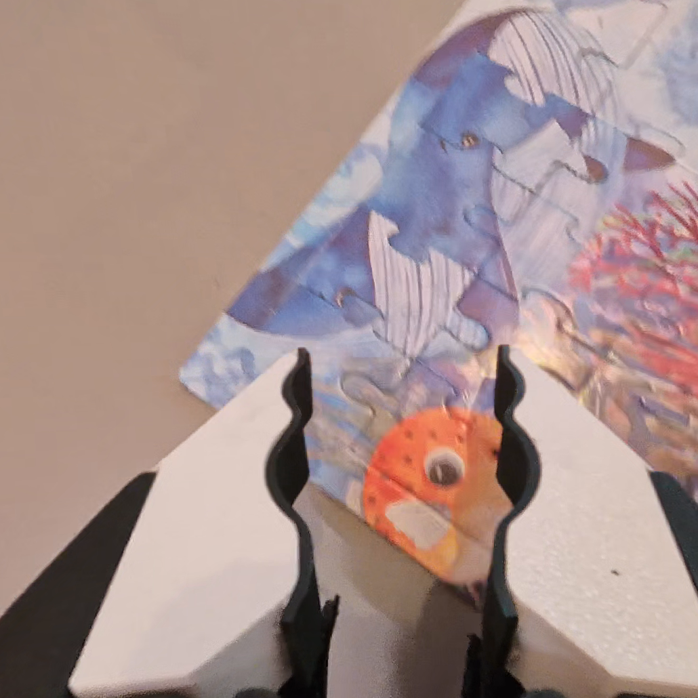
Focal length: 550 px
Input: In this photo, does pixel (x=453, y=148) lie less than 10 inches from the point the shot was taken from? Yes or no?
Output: yes
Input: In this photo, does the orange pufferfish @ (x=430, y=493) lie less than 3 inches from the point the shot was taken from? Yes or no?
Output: no
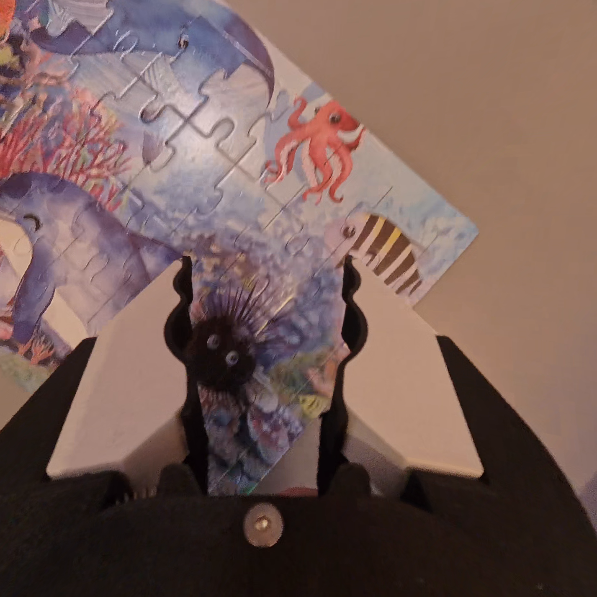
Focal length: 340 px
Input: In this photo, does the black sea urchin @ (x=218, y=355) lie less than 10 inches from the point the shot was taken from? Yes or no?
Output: yes
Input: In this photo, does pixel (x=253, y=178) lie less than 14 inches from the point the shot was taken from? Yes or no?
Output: yes
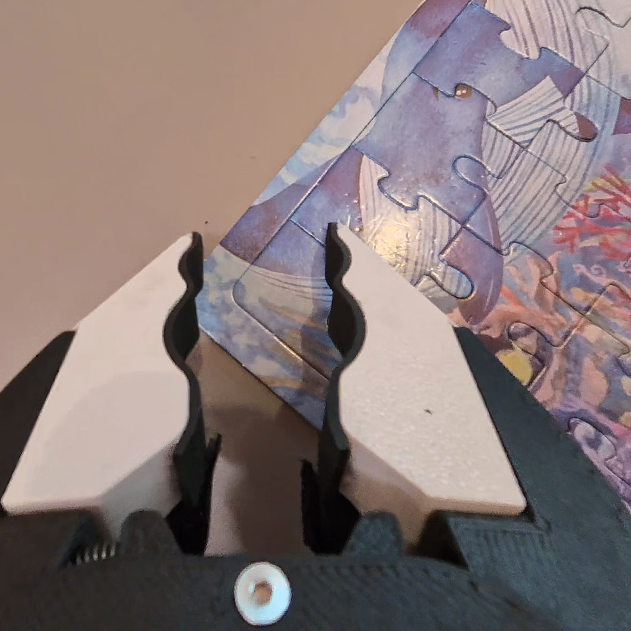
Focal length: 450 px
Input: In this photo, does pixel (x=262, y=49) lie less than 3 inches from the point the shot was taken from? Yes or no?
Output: no
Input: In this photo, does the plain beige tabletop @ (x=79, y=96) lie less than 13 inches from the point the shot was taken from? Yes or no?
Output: yes
